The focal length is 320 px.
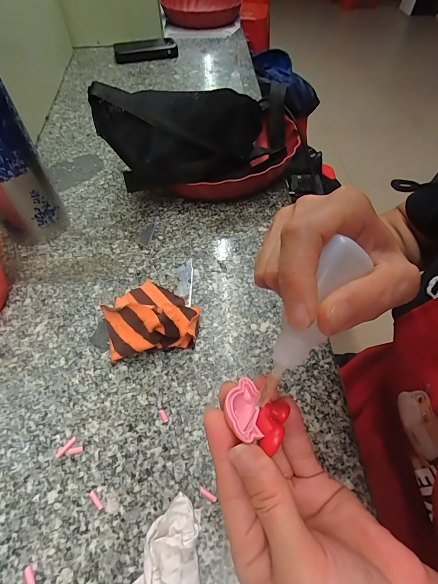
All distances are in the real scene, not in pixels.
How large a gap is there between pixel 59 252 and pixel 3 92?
176 millimetres

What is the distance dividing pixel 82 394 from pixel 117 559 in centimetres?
13.2

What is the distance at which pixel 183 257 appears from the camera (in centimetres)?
40.4

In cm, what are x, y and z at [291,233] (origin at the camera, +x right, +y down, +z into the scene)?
(3.1, -2.5, 13.9)

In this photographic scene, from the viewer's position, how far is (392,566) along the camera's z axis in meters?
0.144

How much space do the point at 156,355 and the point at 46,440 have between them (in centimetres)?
11.7

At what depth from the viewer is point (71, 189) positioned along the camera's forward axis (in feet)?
1.609

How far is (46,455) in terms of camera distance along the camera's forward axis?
0.271 metres

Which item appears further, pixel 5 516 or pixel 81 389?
pixel 81 389

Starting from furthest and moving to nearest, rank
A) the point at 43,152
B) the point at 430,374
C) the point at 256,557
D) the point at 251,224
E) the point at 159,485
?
the point at 43,152 > the point at 251,224 > the point at 159,485 > the point at 430,374 > the point at 256,557

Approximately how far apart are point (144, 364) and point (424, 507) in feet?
0.837

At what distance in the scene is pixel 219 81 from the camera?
73.9 centimetres

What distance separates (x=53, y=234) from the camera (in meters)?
0.430

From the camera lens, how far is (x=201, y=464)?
0.266 meters

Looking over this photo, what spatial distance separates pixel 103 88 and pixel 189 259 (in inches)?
8.68

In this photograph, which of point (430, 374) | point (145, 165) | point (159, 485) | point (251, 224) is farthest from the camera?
point (251, 224)

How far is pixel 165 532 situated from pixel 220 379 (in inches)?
4.95

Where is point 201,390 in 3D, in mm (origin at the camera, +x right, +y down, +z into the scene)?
(-17, 94, 302)

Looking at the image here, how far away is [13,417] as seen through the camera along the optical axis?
11.40 inches

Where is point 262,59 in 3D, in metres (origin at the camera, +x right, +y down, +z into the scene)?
(0.152, -0.817, 1.117)

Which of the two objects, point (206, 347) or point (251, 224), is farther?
point (251, 224)

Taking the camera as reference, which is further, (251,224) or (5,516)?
(251,224)

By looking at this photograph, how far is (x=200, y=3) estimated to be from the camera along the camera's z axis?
105.3 cm
